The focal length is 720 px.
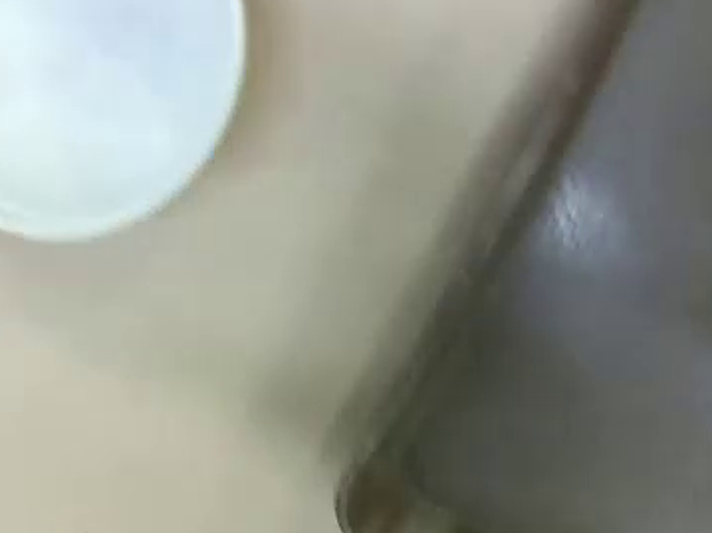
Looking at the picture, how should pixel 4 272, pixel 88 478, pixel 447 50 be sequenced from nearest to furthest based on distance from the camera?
pixel 447 50 < pixel 4 272 < pixel 88 478

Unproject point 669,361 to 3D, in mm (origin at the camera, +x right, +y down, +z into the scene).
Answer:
(120, 33, 256)

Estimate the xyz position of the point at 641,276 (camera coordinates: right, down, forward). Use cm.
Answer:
(10.4, 0.1, 24.9)

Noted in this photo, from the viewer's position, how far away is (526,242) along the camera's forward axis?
0.810 feet

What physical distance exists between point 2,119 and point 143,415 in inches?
5.02

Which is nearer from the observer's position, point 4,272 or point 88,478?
point 4,272

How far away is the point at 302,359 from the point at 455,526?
3.64 inches

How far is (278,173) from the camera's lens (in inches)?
9.75

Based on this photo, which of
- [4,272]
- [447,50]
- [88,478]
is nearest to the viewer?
[447,50]

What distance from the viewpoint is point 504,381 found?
260 millimetres

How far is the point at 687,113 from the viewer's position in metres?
0.233

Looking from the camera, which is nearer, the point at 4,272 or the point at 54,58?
the point at 54,58

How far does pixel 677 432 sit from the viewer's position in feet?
0.866

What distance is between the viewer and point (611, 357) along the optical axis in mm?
257

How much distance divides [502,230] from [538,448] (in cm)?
8.7

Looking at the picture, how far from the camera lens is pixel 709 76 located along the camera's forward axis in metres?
0.230

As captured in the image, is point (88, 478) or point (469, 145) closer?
point (469, 145)

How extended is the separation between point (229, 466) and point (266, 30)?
0.548ft

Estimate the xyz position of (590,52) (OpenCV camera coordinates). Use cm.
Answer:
(8.1, -7.5, 23.3)

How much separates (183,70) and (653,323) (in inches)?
7.51

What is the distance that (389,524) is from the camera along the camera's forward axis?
26.3cm

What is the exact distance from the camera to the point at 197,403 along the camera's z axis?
270 mm

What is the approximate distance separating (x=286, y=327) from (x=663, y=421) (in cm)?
15.2
